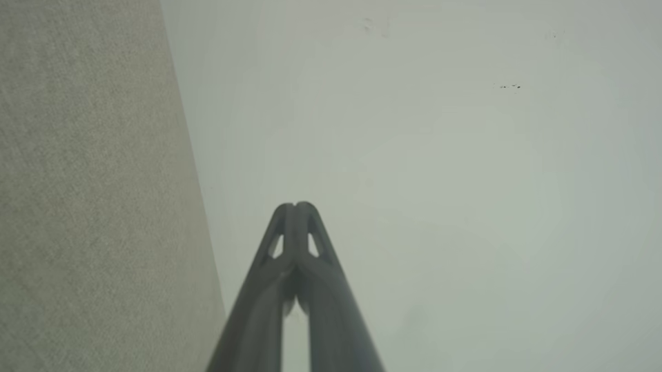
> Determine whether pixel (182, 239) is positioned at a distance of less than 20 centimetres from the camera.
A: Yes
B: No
B
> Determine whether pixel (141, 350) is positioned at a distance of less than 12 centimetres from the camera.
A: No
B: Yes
A
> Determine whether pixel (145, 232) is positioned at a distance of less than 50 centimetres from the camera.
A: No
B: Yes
B
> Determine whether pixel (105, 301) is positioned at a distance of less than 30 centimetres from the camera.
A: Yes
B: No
A
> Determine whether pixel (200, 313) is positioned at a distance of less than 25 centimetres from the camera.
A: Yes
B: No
B
